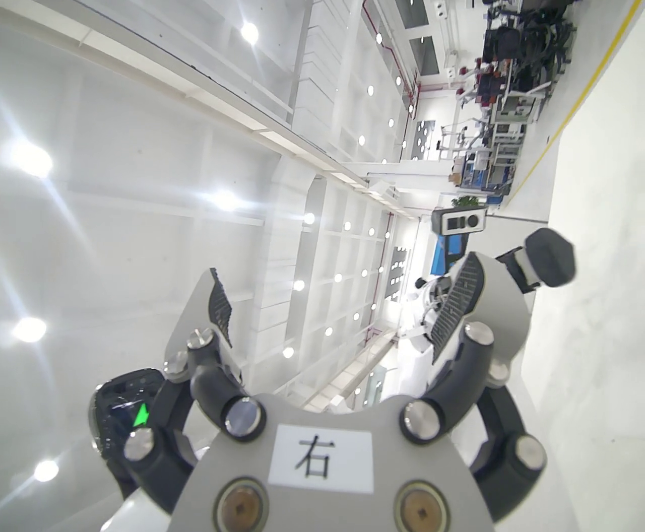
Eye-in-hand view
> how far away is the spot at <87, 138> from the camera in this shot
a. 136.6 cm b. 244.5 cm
b
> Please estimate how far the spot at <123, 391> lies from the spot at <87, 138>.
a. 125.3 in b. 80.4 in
a
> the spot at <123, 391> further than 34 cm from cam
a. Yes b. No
a
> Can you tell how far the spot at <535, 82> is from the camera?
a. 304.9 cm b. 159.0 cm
a
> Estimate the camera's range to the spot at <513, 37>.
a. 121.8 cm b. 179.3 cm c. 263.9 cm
c
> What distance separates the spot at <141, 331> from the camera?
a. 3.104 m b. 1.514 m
a
